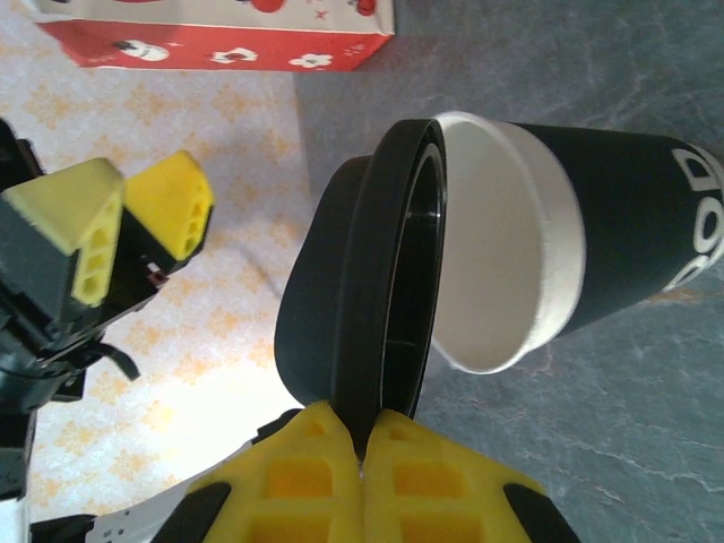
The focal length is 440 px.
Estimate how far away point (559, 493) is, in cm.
28.1
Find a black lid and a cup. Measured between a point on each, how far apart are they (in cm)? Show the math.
Black lid: at (360, 294), depth ≈ 8.4 cm
Cup: at (574, 223), depth ≈ 12.0 cm
Offset across the image ≈ 6.0 cm
Depth offset = 12.0 - 8.4 = 3.6 cm
Total distance = √(offset across the image² + depth offset²) = √(6.0² + 3.6²) = 7.0 cm
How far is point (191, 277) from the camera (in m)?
0.72
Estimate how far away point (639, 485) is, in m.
0.23
